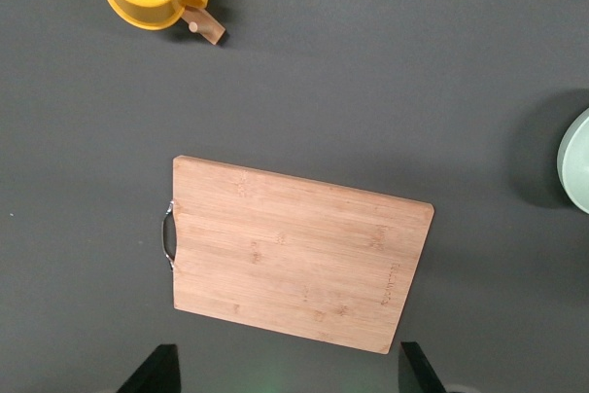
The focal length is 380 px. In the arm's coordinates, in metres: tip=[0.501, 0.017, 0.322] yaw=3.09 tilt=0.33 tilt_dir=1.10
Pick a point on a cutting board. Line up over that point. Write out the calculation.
Cutting board: at (284, 254)
Where the gripper would land: (341, 173)
Error right in the image: about -0.075 m
Error up in the image: about -0.109 m
Image right, in the arm's axes = (cos(yaw), sin(yaw)) = (cos(3.09), sin(3.09)) = (-0.999, 0.052)
Image up, in the arm's axes = (-sin(yaw), cos(yaw)) = (-0.052, -0.999)
Move = error right * image right + error up * image up = -0.075 * (-0.999, 0.052) + (-0.109) * (-0.052, -0.999) = (0.081, 0.105) m
Goal = tip + move = (0.501, 0.017) + (0.081, 0.105) = (0.582, 0.122) m
Distance to move = sqrt(0.081^2 + 0.105^2) = 0.133 m
Lined up to begin with (within 0.02 m)? 0.133 >= 0.02, so no
